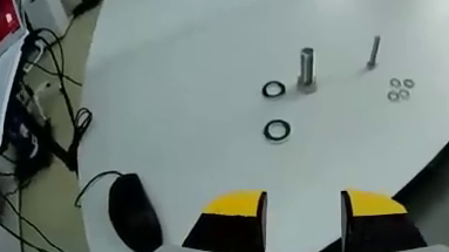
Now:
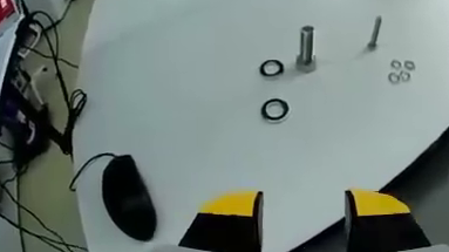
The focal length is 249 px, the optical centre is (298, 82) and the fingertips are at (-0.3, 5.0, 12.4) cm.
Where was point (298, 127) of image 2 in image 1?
[299, 147]
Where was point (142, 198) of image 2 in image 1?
[148, 215]
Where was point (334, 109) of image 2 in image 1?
[335, 129]
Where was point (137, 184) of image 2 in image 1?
[143, 201]
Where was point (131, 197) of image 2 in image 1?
[138, 213]
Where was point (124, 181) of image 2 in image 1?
[130, 198]
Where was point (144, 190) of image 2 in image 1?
[150, 207]
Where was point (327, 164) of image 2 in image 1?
[328, 180]
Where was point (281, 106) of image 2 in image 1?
[283, 126]
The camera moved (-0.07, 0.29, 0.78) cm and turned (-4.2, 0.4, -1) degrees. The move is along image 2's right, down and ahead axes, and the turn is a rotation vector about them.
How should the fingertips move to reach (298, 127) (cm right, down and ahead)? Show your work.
Match in image 1: (299, 147)
Lens distortion: small
Without the rotation = (299, 147) rotated by (4.2, -0.4, 1) degrees = (296, 128)
Disparity in x = 296 − 298 = -2 px, too small to triangulate
Depth by eye ≈ 30.4 cm
Right of the camera = (x − centre x) × depth / focal length = (298 − 298) × 30.4 / 249 = 0.0 cm
Down from the camera = (y − centre y) × depth / focal length = (127 − 82) × 30.4 / 249 = 5.5 cm
Offset = (right, down, depth) − fingertips = (0.0, 5.5, 30.4) − (-0.3, 5.0, 12.4) = (0.3, 0.5, 18.0) cm
Between the fingers? no
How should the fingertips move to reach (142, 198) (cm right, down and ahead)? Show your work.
Match in image 1: (148, 215)
Lens distortion: too large to triangulate
Depth by eye ≈ 22.0 cm
Right of the camera ≈ -17.9 cm
Down from the camera ≈ 13.3 cm
Offset = (right, down, depth) − fingertips = (-17.9, 13.3, 22.0) − (-0.3, 5.0, 12.4) = (-17.6, 8.3, 9.6) cm
Between the fingers? no
